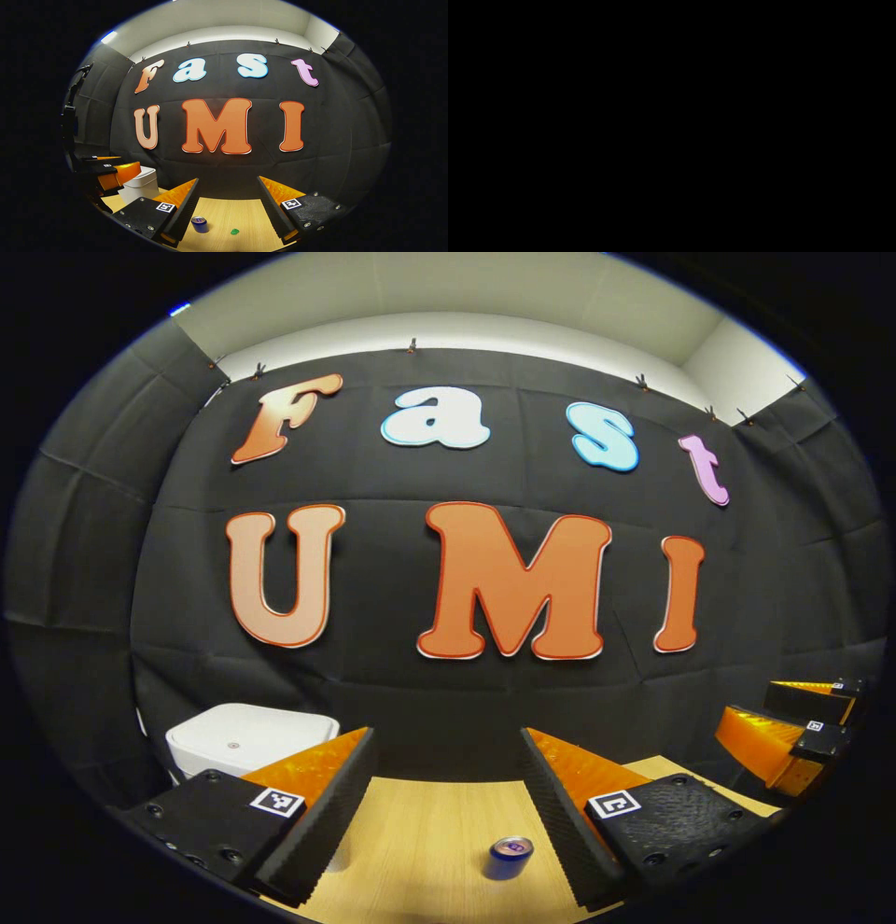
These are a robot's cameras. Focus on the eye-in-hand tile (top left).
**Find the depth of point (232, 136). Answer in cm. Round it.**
53 centimeters

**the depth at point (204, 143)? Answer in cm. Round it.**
55 centimeters

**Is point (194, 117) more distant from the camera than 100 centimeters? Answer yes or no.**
No

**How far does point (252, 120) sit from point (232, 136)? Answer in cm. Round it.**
12 centimeters

